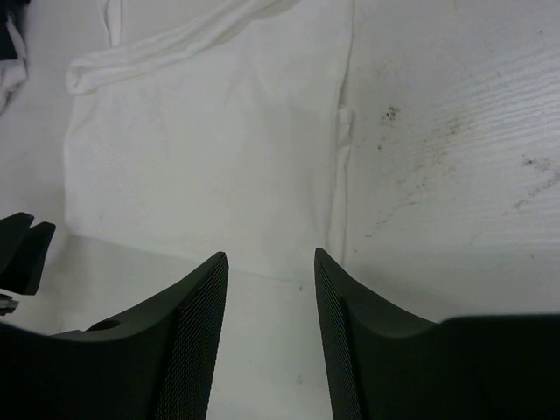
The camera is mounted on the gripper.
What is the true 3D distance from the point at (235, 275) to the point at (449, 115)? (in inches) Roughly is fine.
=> Roughly 7 in in a straight line.
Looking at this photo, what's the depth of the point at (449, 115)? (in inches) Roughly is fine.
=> I'd estimate 7 in.
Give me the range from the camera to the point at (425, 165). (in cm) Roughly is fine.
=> That's 17 cm.
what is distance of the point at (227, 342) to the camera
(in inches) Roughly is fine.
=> Its depth is about 10 in.
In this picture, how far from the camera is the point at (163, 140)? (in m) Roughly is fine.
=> Roughly 0.30 m.
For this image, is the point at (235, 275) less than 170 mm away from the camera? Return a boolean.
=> false
